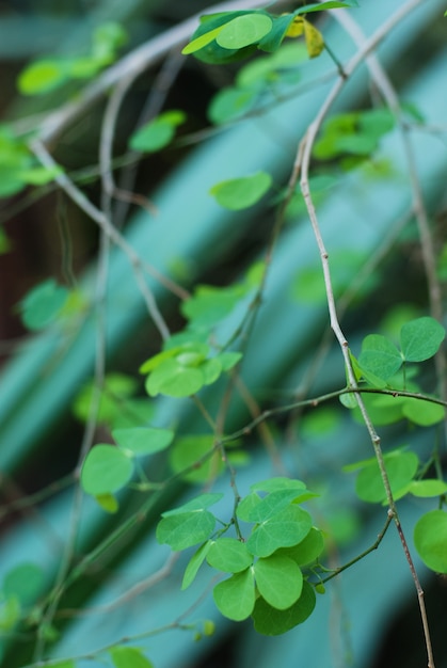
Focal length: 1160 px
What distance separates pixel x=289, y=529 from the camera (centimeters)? Around 30.1 cm.
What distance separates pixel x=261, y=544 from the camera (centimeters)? Around 30.1 cm.
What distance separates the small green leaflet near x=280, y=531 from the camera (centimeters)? Around 30.1 cm.
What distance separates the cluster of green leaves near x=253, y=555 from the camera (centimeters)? Around 30.6 cm.
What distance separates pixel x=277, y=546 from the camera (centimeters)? Around 29.9 cm.
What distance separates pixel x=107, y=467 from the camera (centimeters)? Around 36.9 cm.
